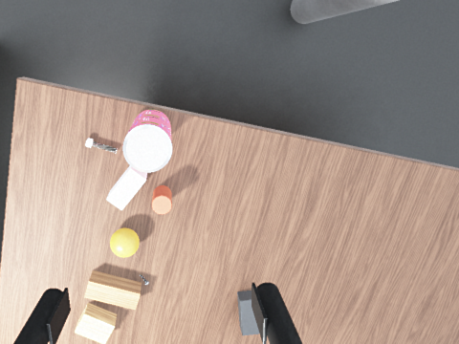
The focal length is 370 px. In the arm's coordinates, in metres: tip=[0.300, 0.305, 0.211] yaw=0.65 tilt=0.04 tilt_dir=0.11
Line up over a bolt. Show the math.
Bolt: at (99, 145)
Spot straight below the gripper: (164, 143)
Offset right in the picture ≈ -0.093 m
Offset up in the picture ≈ -0.028 m
Picture right, in the arm's axes = (cos(yaw), sin(yaw)) = (cos(0.65), sin(0.65)) = (0.796, 0.605)
Picture up, in the arm's axes = (-sin(yaw), cos(yaw)) = (-0.605, 0.796)
Move = offset right × picture right + offset up × picture up = -0.093 × (0.796, 0.605) + (-0.028) × (-0.605, 0.796) = (-0.057, -0.079) m
New position = tip + move = (0.300, 0.305) + (-0.057, -0.079) = (0.243, 0.226) m
Length of the move = √((-0.057)² + (-0.079)²) = 0.097 m
Lined up already (within 0.02 m)? 0.097 ≥ 0.02, so no
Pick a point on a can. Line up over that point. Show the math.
Can: at (148, 141)
Spot straight below the gripper: (164, 143)
Offset right in the picture ≈ -0.017 m
Offset up in the picture ≈ 0.003 m
Picture right, in the arm's axes = (cos(yaw), sin(yaw)) = (cos(0.65), sin(0.65)) = (0.796, 0.605)
Picture up, in the arm's axes = (-sin(yaw), cos(yaw)) = (-0.605, 0.796)
Move = offset right × picture right + offset up × picture up = -0.017 × (0.796, 0.605) + 0.003 × (-0.605, 0.796) = (-0.015, -0.008) m
New position = tip + move = (0.300, 0.305) + (-0.015, -0.008) = (0.285, 0.297) m
Length of the move = √((-0.015)² + (-0.008)²) = 0.017 m
Lined up already (within 0.02 m)? 0.017 < 0.02, so yes
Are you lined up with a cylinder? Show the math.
Cylinder: at (162, 200)
Spot straight below the gripper: (164, 143)
Offset right in the picture ≈ -0.009 m
Offset up in the picture ≈ -0.099 m
Picture right, in the arm's axes = (cos(yaw), sin(yaw)) = (cos(0.65), sin(0.65)) = (0.796, 0.605)
Picture up, in the arm's axes = (-sin(yaw), cos(yaw)) = (-0.605, 0.796)
Move = offset right × picture right + offset up × picture up = -0.009 × (0.796, 0.605) + (-0.099) × (-0.605, 0.796) = (0.053, -0.084) m
New position = tip + move = (0.300, 0.305) + (0.053, -0.084) = (0.353, 0.221) m
Length of the move = √(0.053² + (-0.084)²) = 0.099 m
Lined up (within 0.02 m)? 0.099 ≥ 0.02, so no
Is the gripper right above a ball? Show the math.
Ball: at (124, 242)
Spot straight below the gripper: (164, 143)
Offset right in the picture ≈ -0.064 m
Offset up in the picture ≈ -0.162 m
Picture right, in the arm's axes = (cos(yaw), sin(yaw)) = (cos(0.65), sin(0.65)) = (0.796, 0.605)
Picture up, in the arm's axes = (-sin(yaw), cos(yaw)) = (-0.605, 0.796)
Move = offset right × picture right + offset up × picture up = -0.064 × (0.796, 0.605) + (-0.162) × (-0.605, 0.796) = (0.047, -0.168) m
New position = tip + move = (0.300, 0.305) + (0.047, -0.168) = (0.347, 0.137) m
Length of the move = √(0.047² + (-0.168)²) = 0.174 m
Lined up (within 0.02 m)? 0.174 ≥ 0.02, so no
